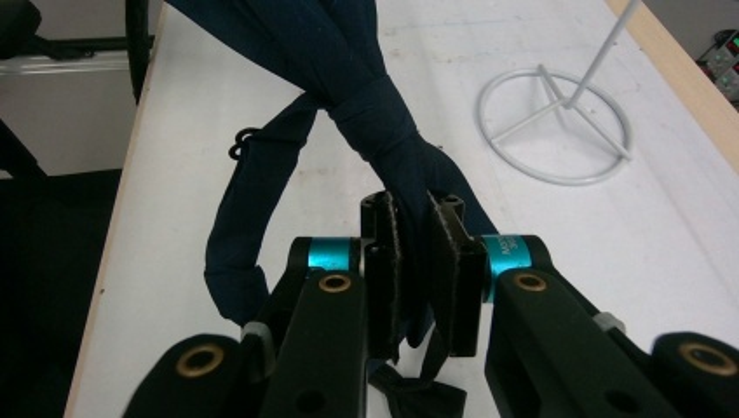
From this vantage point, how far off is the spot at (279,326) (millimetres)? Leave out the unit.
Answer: 71
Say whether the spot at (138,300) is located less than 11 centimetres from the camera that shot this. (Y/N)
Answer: N
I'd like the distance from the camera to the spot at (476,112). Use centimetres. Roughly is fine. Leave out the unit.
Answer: 35
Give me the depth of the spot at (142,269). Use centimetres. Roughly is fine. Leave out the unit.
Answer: 26
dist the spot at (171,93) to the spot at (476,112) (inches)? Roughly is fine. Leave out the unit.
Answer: 11
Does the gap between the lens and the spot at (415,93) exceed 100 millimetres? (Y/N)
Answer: Y
